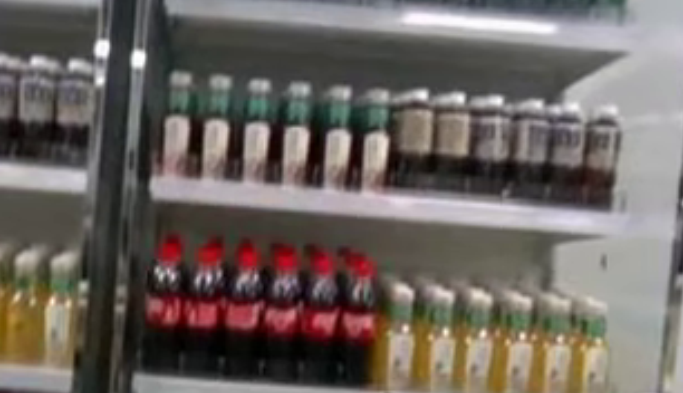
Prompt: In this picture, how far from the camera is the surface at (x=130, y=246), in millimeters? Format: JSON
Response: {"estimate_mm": 1199}

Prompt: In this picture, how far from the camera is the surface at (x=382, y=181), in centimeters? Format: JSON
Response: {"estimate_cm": 140}

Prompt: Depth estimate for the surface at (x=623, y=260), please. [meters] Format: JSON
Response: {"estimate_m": 1.46}

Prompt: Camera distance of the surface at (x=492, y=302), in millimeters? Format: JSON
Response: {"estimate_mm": 1404}

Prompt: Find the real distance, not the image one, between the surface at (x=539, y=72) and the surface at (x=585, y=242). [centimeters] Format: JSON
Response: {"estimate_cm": 37}

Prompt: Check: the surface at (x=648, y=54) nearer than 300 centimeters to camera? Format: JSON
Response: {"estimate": true}

